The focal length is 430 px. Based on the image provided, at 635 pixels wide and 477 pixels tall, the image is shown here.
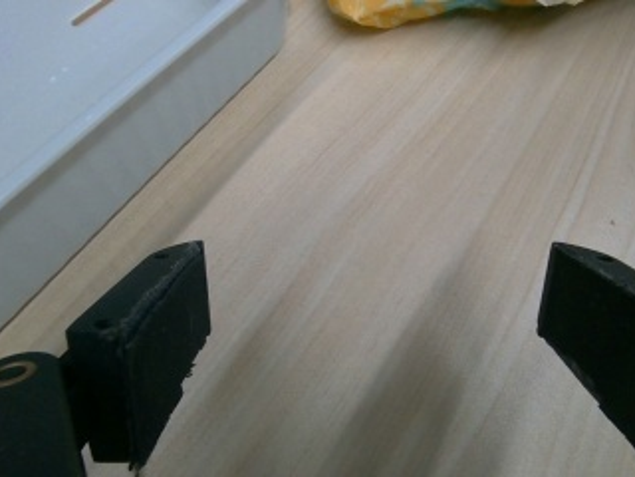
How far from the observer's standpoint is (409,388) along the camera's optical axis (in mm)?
117

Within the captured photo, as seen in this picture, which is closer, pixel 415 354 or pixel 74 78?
pixel 415 354

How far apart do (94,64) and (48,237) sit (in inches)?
3.03

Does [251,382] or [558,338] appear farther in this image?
[251,382]

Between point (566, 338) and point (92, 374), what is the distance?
87 millimetres

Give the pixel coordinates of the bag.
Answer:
[383, 14]

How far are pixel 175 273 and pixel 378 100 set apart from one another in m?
0.110

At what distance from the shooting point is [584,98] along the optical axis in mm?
165

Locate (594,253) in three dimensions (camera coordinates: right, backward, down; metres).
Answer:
(0.057, -0.085, 0.003)

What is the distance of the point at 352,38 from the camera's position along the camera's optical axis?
6.83 inches

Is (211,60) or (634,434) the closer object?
(634,434)

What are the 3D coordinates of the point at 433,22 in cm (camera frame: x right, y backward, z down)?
(4.9, -18.0, -9.1)

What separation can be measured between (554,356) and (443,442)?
0.042 meters

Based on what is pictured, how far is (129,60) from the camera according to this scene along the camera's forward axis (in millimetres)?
160

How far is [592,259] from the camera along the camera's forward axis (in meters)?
0.082

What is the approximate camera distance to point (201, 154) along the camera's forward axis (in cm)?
14.8

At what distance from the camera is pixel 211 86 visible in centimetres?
14.0

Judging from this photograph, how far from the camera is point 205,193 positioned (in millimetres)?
141
